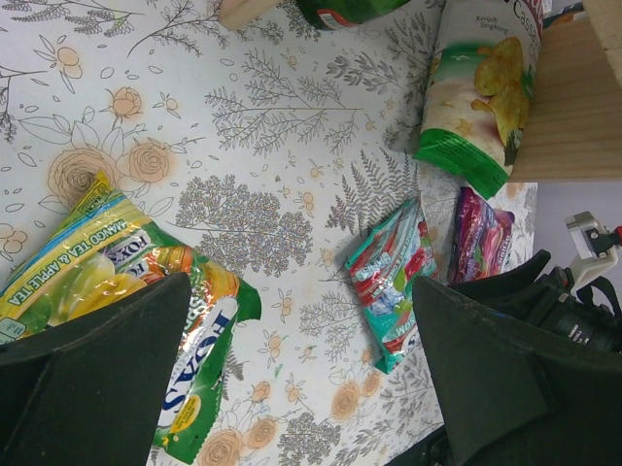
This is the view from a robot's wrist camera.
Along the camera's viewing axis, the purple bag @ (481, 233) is 50 cm out.
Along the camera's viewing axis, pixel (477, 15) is 39 cm out.
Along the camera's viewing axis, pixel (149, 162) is 26 cm out.
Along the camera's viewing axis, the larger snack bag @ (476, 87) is 39 cm out.
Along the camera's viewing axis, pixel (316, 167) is 35 cm out.
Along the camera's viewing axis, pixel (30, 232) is 22 cm out.
